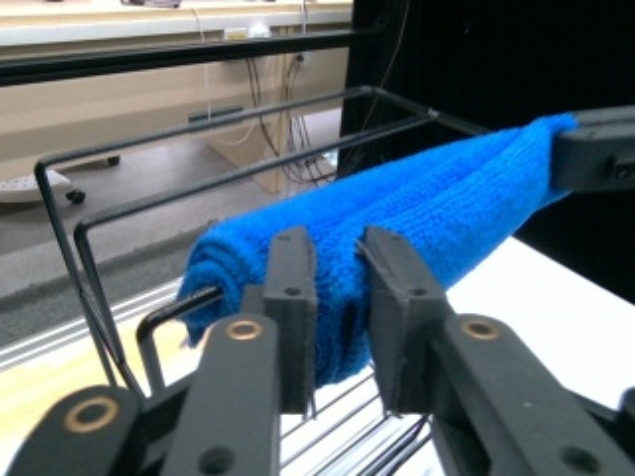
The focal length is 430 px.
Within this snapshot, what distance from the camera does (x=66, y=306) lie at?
4.038 ft

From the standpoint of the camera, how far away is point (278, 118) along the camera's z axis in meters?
1.647

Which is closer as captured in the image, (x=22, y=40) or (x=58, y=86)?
(x=22, y=40)

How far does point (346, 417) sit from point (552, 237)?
121.9cm

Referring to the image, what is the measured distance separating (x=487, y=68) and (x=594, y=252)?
0.645 m

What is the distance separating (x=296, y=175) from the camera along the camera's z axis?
1883mm

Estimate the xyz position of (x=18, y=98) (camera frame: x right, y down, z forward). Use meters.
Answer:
(-0.787, -0.369, 1.079)

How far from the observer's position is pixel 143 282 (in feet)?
4.404

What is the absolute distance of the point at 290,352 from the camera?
7.5 centimetres

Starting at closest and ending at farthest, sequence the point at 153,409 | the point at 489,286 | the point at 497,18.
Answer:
the point at 153,409 < the point at 489,286 < the point at 497,18

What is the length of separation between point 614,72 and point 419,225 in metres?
1.301

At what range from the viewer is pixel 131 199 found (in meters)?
1.694

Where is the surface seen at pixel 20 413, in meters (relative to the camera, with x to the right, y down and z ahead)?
(-0.262, 0.155, 0.362)

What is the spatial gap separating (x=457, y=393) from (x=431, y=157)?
0.110m

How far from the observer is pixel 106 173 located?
1.838m

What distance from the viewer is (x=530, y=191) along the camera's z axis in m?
0.164

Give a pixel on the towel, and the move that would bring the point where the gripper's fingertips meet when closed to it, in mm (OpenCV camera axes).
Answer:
(423,199), offset (29, -19, 16)

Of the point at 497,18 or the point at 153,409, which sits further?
the point at 497,18
